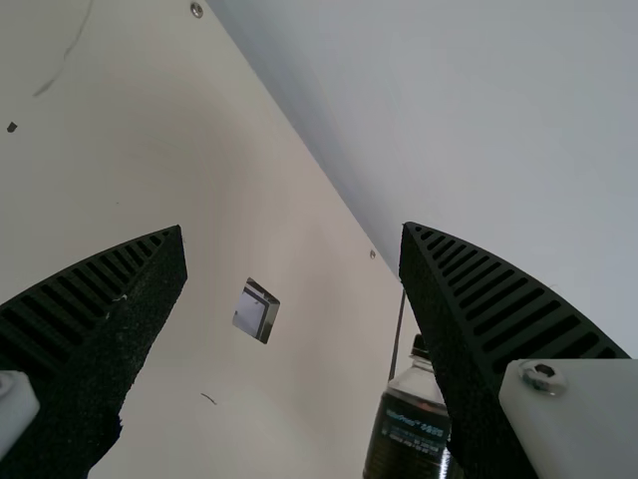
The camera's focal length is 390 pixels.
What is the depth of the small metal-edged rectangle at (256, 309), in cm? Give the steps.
Real size ~ 4.9 cm
Edge pixels: (248, 333), (264, 288)
Size in pixels = sqrt((264 - 248)**2 + (333 - 288)**2) = 48 px
Depth = focal length * real size / size in pixels = 390 * 4.9 / 48 = 39.8 cm
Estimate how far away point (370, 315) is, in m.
0.608
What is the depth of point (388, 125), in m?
0.470
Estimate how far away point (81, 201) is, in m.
0.263
